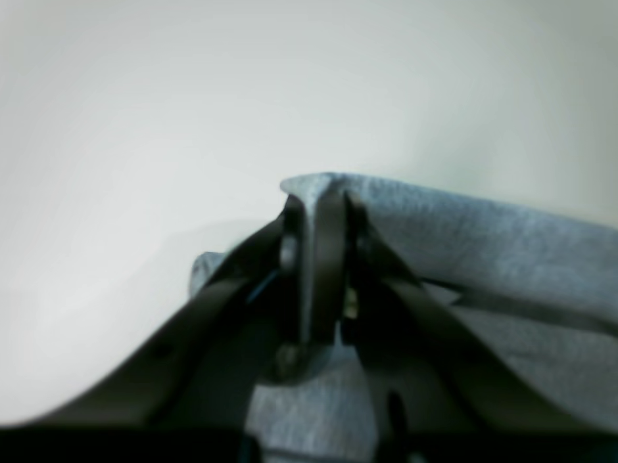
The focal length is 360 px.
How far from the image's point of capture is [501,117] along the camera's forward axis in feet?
0.736

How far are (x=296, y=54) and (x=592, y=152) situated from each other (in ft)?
0.693

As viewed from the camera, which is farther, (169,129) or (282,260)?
(169,129)

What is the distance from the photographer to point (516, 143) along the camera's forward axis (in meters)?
0.224

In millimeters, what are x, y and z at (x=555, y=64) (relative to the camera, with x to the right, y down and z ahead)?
(171, -116, 239)

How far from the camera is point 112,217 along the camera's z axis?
17.4 cm

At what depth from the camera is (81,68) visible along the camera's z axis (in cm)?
17.8

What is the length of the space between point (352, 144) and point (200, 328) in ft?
0.510

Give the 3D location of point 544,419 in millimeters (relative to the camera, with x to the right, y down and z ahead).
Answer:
(34, 27, 50)

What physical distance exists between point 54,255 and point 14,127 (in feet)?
0.204

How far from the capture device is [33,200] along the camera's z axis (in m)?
0.168

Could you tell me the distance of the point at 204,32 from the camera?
7.55 inches

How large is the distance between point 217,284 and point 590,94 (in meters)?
0.294

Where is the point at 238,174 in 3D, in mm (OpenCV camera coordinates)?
(-36, -29, 187)

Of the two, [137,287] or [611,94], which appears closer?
[137,287]

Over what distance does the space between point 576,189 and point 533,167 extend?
0.036 meters

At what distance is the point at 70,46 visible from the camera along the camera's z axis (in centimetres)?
17.8

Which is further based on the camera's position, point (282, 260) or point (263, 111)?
point (263, 111)

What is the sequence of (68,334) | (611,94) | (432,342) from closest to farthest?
(432,342)
(68,334)
(611,94)

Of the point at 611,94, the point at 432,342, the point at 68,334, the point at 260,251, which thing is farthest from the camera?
the point at 611,94

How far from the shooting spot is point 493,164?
0.718 ft

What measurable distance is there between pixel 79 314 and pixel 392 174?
0.565ft

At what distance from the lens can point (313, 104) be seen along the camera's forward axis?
0.653 ft
